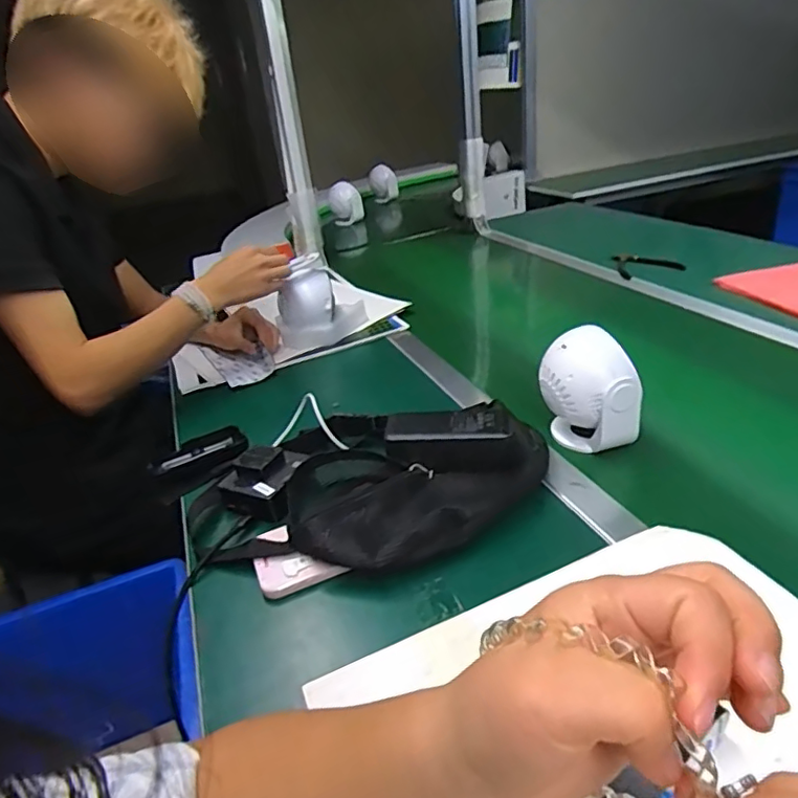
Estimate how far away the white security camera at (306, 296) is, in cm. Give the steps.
Opposite edges: (307, 254), (307, 329)
Physical size ≈ 12.3 cm
Size in the image = 329 - 254 = 75 px
Focal length ≈ 580 px
Depth = focal length × physical size / size in the image = 580 × 12.3 / 75 = 95.1 cm
